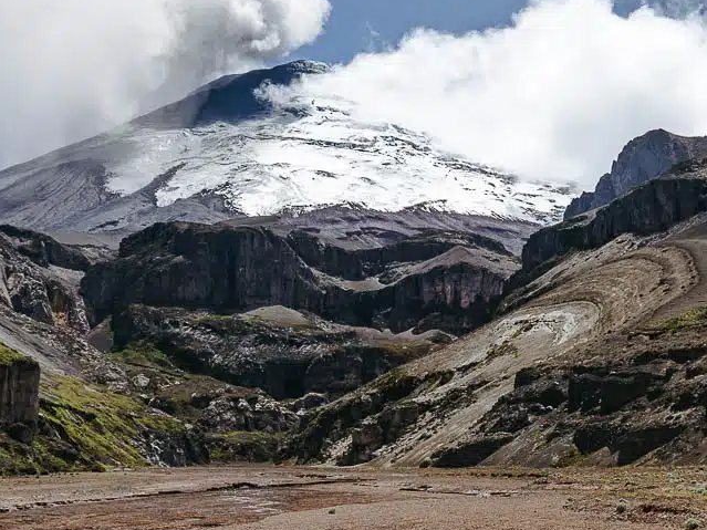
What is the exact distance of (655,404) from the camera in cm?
5627

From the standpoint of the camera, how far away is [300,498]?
132 feet

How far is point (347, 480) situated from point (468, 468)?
12.4m

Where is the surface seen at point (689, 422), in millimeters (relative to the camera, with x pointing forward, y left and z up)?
(51397, -19267, -9000)

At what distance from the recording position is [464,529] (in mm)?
23003

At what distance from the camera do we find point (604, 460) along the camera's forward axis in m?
54.6

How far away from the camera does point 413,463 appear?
76471mm

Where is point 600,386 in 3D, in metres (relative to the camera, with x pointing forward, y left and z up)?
(62.06, -16.82, -8.30)

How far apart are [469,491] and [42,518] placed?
1961cm

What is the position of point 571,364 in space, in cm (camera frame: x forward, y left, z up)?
(7114, -1695, -775)

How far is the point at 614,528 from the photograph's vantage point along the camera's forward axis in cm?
2248

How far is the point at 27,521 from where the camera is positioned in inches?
1084

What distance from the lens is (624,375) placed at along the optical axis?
60995 mm

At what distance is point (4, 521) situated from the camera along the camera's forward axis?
90.7 feet

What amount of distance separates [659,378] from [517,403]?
15240mm
